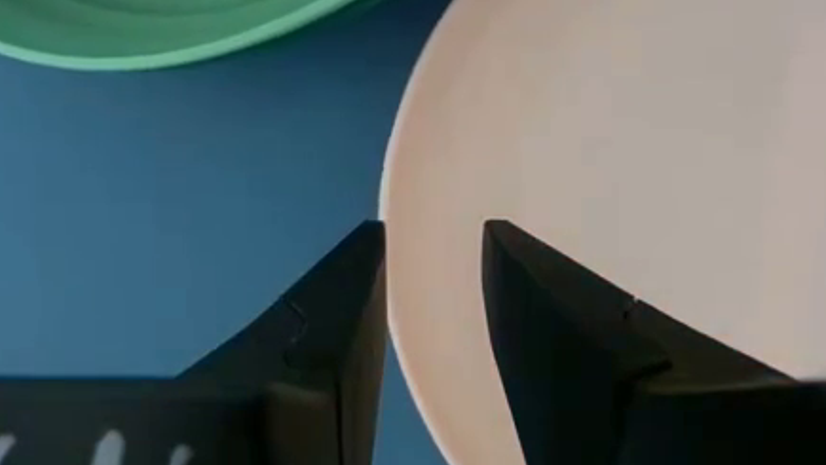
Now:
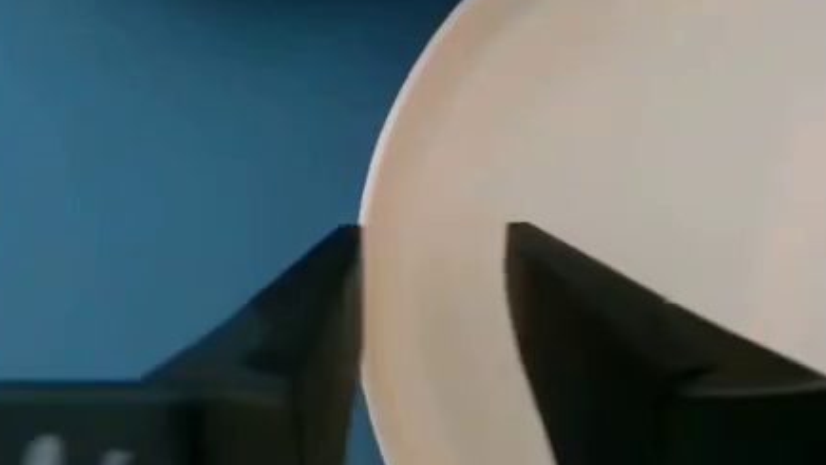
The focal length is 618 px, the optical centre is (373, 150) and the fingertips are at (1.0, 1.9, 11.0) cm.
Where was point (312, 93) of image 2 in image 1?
[322, 139]
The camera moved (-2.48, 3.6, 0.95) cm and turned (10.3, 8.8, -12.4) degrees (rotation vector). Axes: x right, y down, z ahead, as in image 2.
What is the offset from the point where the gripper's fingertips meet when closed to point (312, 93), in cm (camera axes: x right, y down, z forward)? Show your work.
In image 1: (322, 139)
Lens distortion: small
Corrected for the turn = (322, 139) rotated by (-10.3, -8.8, 12.4) degrees = (215, 230)
Parallax in y = 230 − 93 = 137 px
Pixels from centre = 230 − 150 = 80 px
Depth = (focal length × move down − pixels from centre × move ahead) / parallax = (618 × 3.6 − 80 × 0.95) / 137 = (2224.8 − 76) / 137 = 2148.8 / 137 = 15.7 cm
Right of the camera = (x − centre x) × depth / focal length = (312 − 373) × 15.7 / 618 = -1.5 cm
Down from the camera = (y − centre y) × depth / focal length = (93 − 150) × 15.7 / 618 = -1.4 cm
From the fingertips = (right, down, depth) − fingertips = (-1.5, -1.4, 15.7) − (1.0, 1.9, 11.0) = (-2.5, -3.3, 4.7) cm
Between the fingers? no
